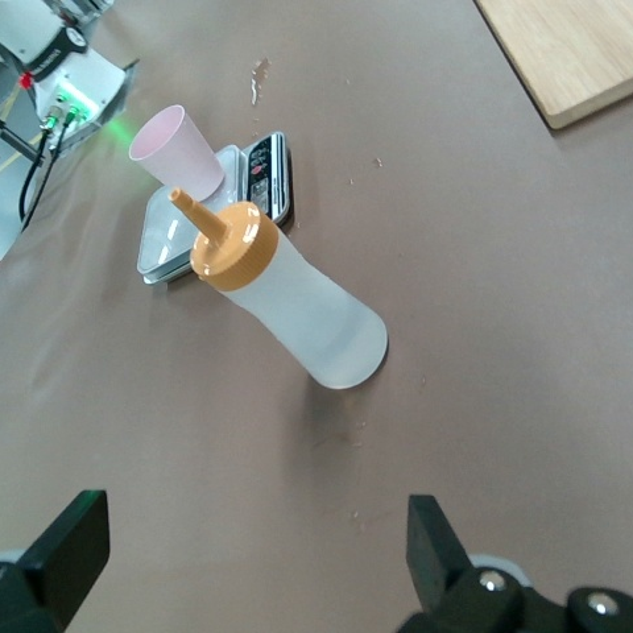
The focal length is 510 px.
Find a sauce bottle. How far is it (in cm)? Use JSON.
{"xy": [286, 301], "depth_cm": 30.9}
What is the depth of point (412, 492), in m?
0.329
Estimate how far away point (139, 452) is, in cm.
49.2
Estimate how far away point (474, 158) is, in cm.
43.5
